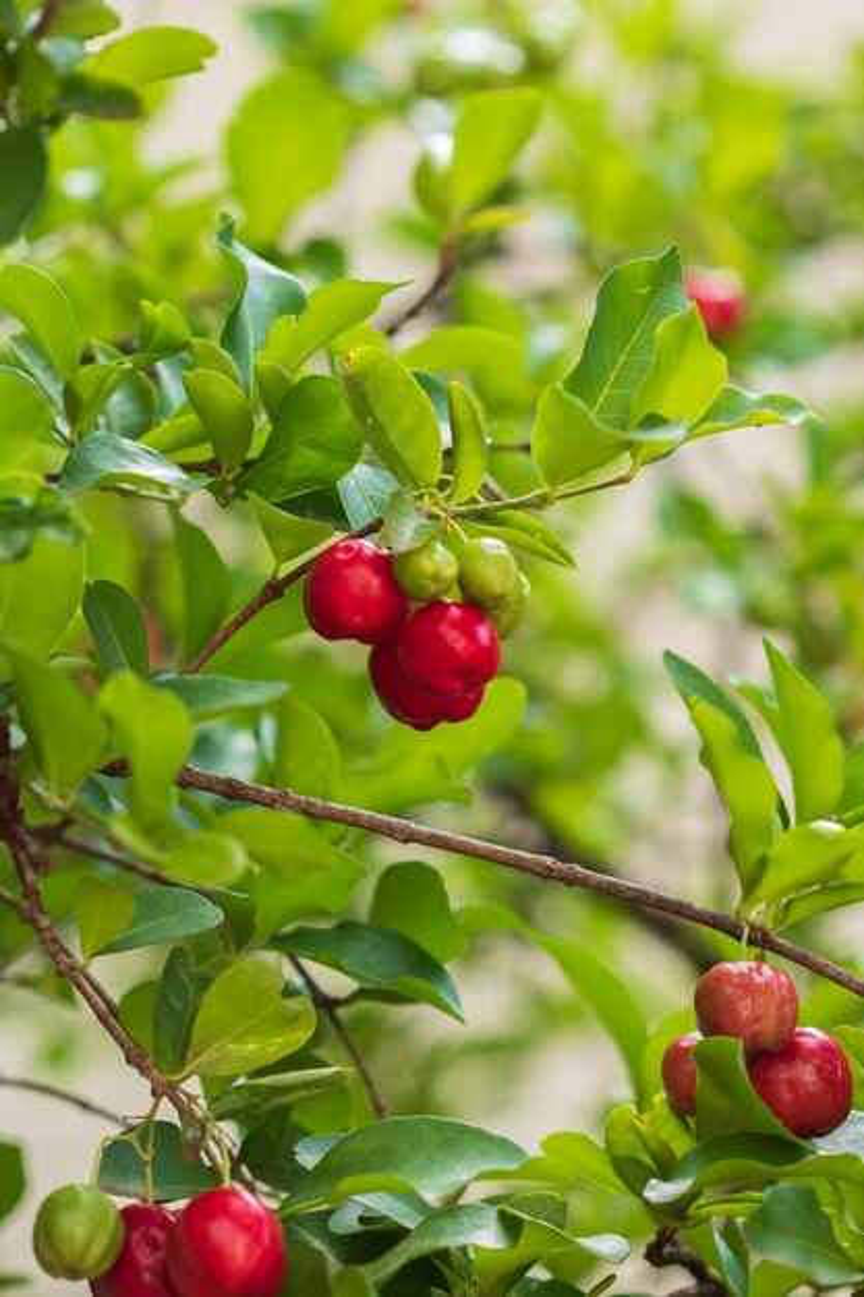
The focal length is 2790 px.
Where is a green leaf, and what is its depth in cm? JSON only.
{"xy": [407, 1161], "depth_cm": 54.3}
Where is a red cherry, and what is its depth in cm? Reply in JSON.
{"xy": [413, 695], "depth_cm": 55.8}
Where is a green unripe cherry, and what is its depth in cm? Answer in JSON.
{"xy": [77, 1233], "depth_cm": 51.5}
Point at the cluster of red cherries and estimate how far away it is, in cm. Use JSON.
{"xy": [421, 620], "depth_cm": 54.5}
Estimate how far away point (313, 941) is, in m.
0.632
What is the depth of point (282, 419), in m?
0.572
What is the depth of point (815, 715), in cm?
59.3
